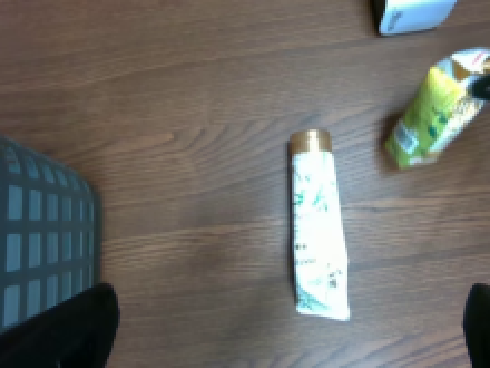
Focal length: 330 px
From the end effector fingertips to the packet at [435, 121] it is 28.1 cm.
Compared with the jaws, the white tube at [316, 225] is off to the right.
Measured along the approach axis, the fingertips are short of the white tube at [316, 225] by 23.1 cm.
